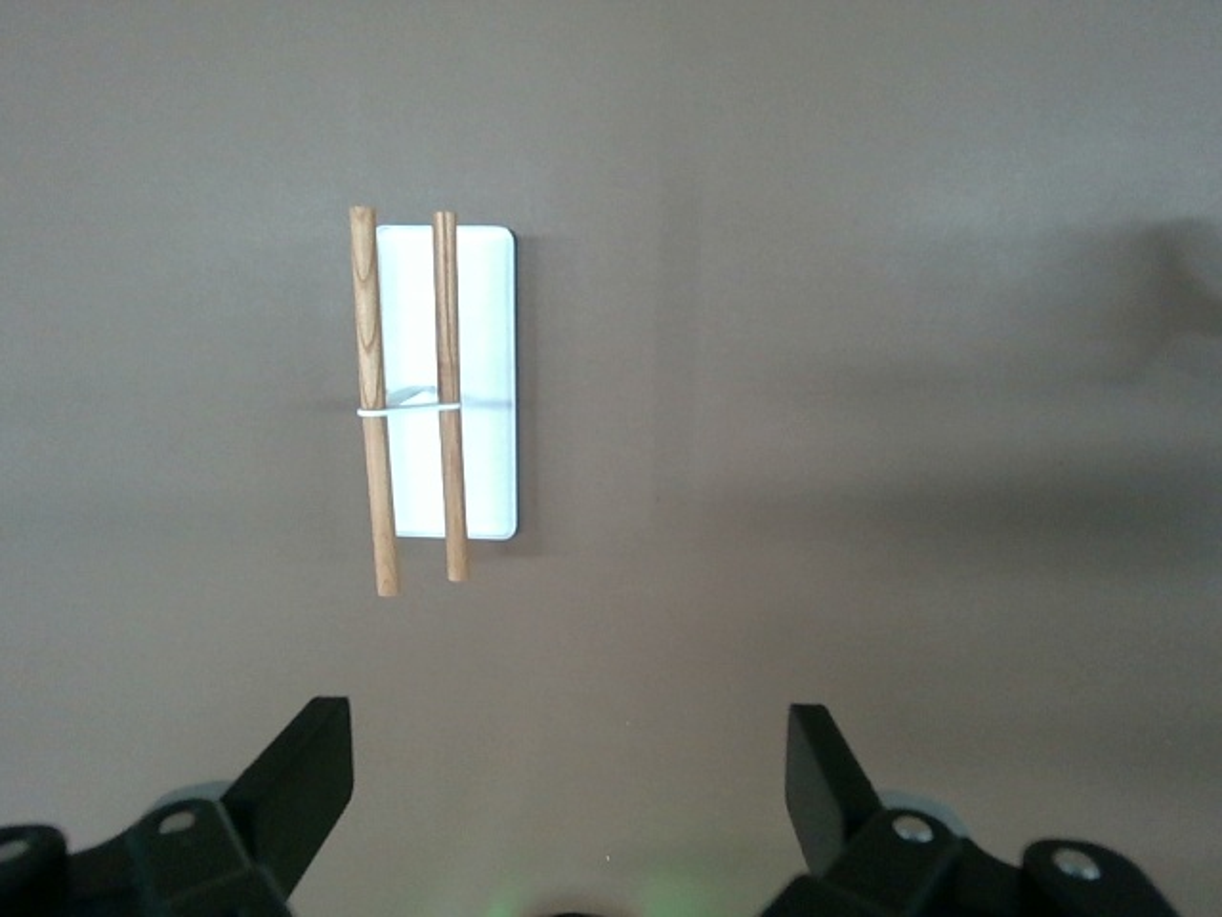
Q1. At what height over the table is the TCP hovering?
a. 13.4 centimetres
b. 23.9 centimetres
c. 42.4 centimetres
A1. c

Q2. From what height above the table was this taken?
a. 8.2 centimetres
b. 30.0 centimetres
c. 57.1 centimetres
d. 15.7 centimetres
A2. c

